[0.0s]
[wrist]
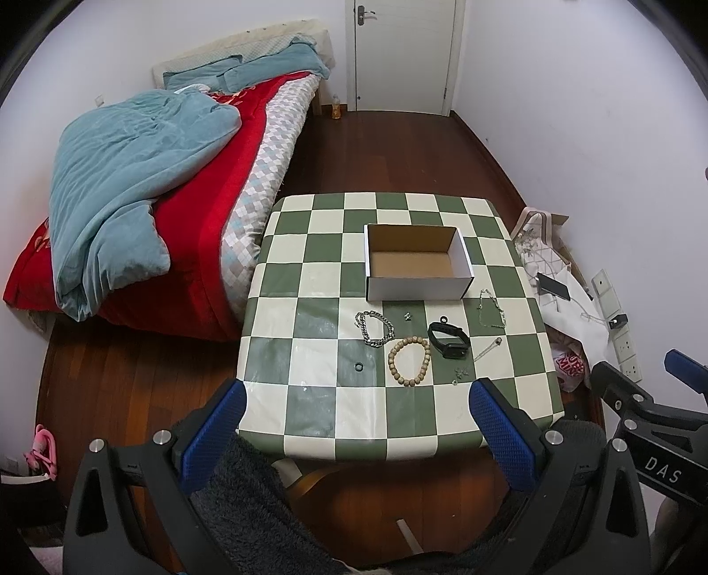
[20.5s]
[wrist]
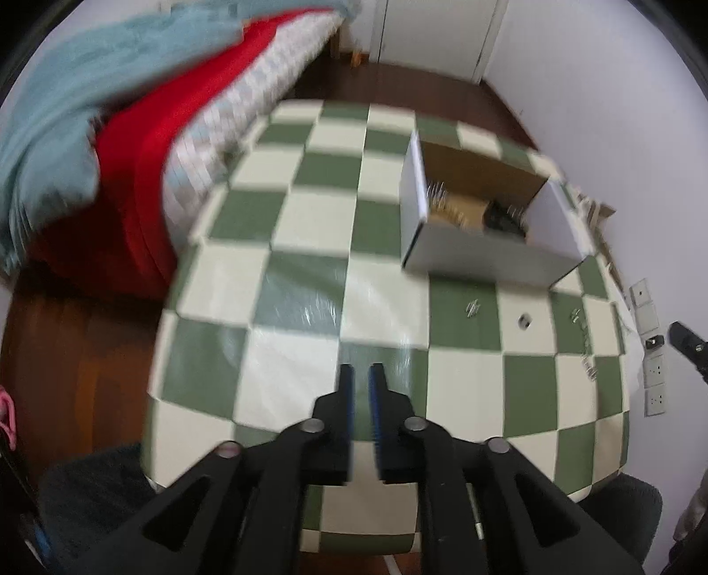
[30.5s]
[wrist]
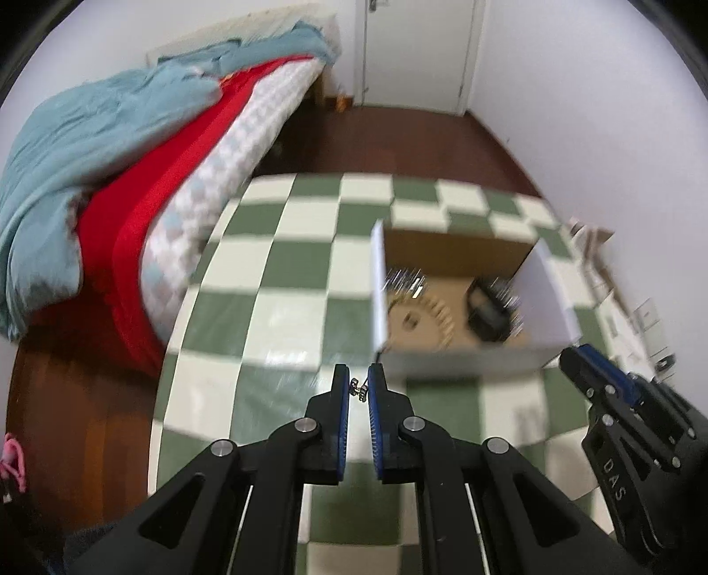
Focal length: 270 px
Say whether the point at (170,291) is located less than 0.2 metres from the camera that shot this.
No
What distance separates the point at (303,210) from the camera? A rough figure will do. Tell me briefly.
Roughly 0.35 metres from the viewpoint.
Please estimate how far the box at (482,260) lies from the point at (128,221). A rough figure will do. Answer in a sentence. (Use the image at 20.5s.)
It comes to 0.46 metres.
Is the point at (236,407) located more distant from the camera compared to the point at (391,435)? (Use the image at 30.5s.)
Yes
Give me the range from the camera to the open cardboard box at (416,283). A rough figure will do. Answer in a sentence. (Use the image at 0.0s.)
The camera is 0.43 metres from the open cardboard box at (416,283).
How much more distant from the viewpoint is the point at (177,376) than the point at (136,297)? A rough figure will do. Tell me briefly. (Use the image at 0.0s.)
About 0.26 metres further away.
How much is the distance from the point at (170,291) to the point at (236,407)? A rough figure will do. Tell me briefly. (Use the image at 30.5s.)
Approximately 0.19 metres.
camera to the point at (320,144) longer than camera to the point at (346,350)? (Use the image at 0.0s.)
Yes
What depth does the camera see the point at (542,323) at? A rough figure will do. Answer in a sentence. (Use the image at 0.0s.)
It's roughly 0.44 metres from the lens.
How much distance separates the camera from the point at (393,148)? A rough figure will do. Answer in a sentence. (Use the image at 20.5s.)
I'd estimate 0.32 metres.
